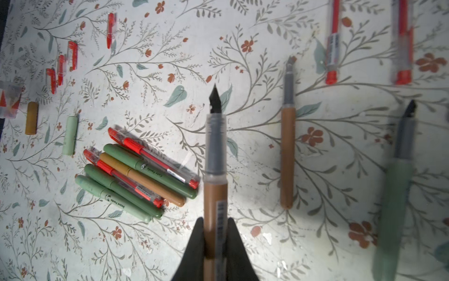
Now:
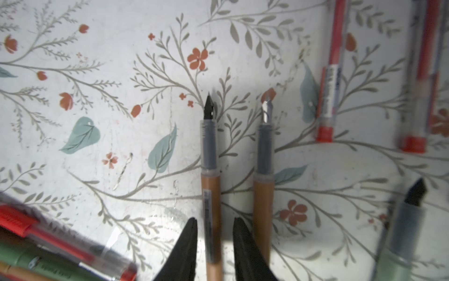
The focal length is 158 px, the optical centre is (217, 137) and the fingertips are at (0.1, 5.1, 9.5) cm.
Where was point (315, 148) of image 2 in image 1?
[326, 90]
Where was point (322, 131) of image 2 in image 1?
[329, 74]
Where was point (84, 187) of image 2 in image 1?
[173, 126]
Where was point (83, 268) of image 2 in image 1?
[169, 173]
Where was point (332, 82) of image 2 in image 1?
[333, 43]
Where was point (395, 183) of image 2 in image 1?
[395, 109]
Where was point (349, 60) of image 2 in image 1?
[348, 32]
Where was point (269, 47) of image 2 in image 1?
[292, 33]
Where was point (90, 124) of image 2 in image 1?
[182, 89]
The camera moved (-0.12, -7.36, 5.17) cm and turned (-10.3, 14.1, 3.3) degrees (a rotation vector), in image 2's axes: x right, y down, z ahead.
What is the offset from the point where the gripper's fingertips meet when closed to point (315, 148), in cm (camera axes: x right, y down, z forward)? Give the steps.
Match in image 1: (326, 90)
Lens distortion: small
Without the rotation = (326, 90) rotated by (10.3, -14.1, -3.3) degrees = (278, 60)
Parallax in y = 60 − 148 = -88 px
Pixels from centre = 60 − 137 = -77 px
Depth = (focal length × move down − pixels from centre × move ahead) / parallax = (158 × (-7.36) − (-77) × 5.17) / (-88) = (-1162.88 − (-398.09)) / (-88) = -764.79 / (-88) = 8.7 cm
Right of the camera = (x − centre x) × depth / focal length = (315 − 217) × 8.7 / 158 = 5.4 cm
Down from the camera = (y − centre y) × depth / focal length = (148 − 137) × 8.7 / 158 = 0.6 cm
From the fingertips = (right, down, depth) − fingertips = (5.4, 0.6, 8.7) − (0.1, 5.1, 9.5) = (5.3, -4.5, -0.8) cm
Between the fingers? no
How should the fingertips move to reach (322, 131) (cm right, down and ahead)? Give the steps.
Match in image 1: (329, 74)
Lens distortion: small
Without the rotation = (329, 74) rotated by (10.3, -14.1, -3.3) degrees = (281, 44)
Parallax in y = 44 − 131 = -87 px
Pixels from centre = 44 − 137 = -93 px
Depth = (focal length × move down − pixels from centre × move ahead) / parallax = (158 × (-7.36) − (-93) × 5.17) / (-87) = (-1162.88 − (-480.81)) / (-87) = -682.07 / (-87) = 7.8 cm
Right of the camera = (x − centre x) × depth / focal length = (322 − 217) × 7.8 / 158 = 5.2 cm
Down from the camera = (y − centre y) × depth / focal length = (131 − 137) × 7.8 / 158 = -0.3 cm
From the fingertips = (right, down, depth) − fingertips = (5.2, -0.3, 7.8) − (0.1, 5.1, 9.5) = (5.1, -5.4, -1.7) cm
Between the fingers? no
